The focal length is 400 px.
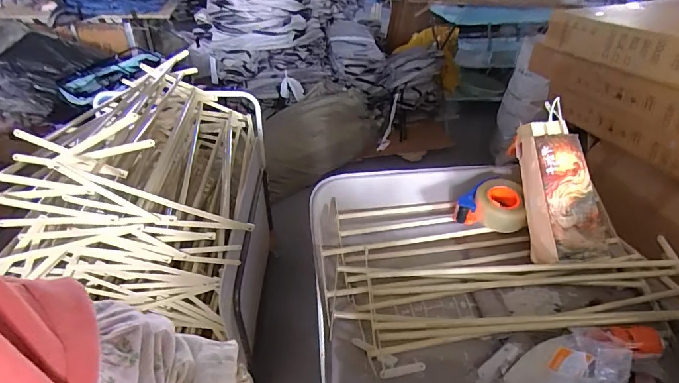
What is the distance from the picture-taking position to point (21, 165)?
3.027 ft

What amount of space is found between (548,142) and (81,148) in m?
1.06

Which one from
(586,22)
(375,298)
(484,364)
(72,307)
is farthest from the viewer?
(586,22)

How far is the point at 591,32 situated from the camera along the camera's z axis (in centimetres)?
121.7

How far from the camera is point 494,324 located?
31.84 inches

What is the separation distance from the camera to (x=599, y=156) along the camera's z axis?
55.30 inches

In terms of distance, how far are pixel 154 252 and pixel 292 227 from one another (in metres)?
1.57

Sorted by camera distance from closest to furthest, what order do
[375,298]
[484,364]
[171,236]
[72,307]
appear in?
[72,307], [484,364], [375,298], [171,236]

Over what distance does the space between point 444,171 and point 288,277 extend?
3.764 ft

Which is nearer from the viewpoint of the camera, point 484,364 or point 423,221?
point 484,364

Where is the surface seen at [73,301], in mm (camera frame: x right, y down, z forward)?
(-183, 76, 278)

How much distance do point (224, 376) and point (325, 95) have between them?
2.70 meters

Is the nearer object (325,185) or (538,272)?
(538,272)

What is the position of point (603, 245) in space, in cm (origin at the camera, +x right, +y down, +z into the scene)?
(59.1, 12.1, 90.4)

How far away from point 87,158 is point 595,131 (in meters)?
1.53

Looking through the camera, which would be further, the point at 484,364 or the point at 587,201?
the point at 587,201

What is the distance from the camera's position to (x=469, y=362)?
0.79 meters

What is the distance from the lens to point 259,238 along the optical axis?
1909mm

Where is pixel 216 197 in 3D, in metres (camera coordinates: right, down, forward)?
(-0.571, 0.029, 1.865)

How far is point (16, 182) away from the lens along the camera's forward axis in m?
0.89

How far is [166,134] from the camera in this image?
1.71 m

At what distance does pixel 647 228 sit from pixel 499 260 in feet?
2.16

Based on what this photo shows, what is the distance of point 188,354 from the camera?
354 millimetres
